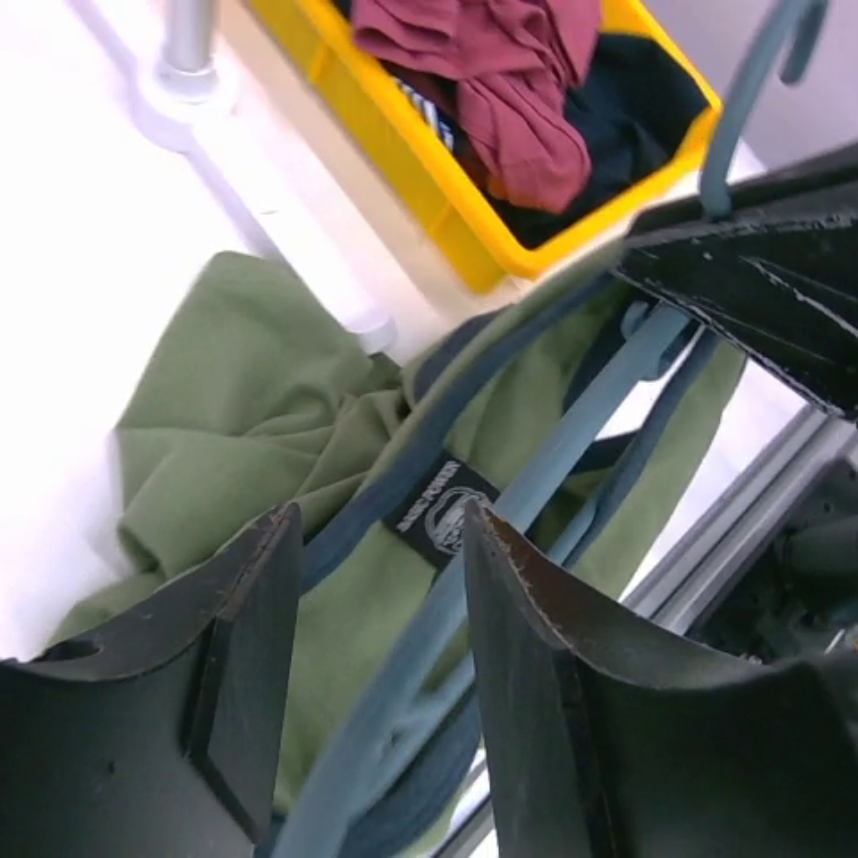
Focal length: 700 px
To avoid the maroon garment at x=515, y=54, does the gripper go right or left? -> Left.
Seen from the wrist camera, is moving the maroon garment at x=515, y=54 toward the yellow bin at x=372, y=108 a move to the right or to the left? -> Left.
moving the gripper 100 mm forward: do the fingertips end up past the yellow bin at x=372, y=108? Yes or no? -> No.
